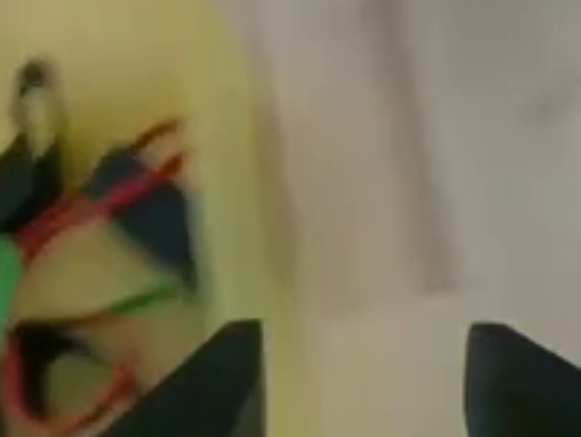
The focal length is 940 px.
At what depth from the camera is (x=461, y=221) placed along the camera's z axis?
23.7 centimetres

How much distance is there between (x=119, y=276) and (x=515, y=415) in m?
0.189

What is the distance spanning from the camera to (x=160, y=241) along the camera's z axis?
247 mm

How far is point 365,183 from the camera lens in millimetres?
250

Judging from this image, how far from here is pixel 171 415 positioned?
0.081 metres

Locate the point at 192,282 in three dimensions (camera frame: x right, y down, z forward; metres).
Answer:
(-0.026, 0.016, 0.243)

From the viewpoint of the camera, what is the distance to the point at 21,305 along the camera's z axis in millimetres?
271

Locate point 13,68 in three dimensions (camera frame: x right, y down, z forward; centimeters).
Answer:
(-8.4, -4.5, 28.0)

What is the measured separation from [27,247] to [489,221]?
13.1cm

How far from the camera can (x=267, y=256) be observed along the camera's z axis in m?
0.250

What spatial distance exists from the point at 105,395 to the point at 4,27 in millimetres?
108

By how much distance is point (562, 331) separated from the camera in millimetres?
218

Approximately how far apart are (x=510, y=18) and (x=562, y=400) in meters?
0.187

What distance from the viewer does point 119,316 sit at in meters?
0.259

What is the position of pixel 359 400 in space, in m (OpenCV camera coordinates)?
(0.017, 0.044, 0.229)

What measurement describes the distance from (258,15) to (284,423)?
12.4cm

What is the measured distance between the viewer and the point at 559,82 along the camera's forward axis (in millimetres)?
241
